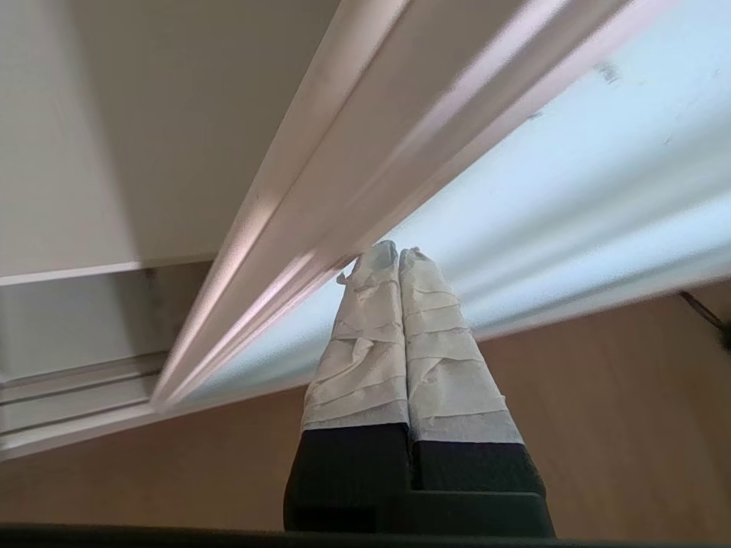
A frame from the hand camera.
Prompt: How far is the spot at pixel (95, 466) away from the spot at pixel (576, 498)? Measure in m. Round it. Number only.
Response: 1.05

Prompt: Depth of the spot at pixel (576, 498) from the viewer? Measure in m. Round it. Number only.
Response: 1.19

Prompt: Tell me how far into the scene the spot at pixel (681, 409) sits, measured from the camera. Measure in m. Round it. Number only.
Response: 1.46

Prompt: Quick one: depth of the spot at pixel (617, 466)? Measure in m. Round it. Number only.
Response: 1.29

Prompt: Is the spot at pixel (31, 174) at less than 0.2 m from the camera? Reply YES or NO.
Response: NO

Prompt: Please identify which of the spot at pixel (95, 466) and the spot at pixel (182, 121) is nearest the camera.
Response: spot at pixel (182, 121)

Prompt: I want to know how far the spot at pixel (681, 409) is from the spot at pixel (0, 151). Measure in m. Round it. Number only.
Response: 1.69

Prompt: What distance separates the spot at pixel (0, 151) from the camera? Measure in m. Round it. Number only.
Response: 0.37

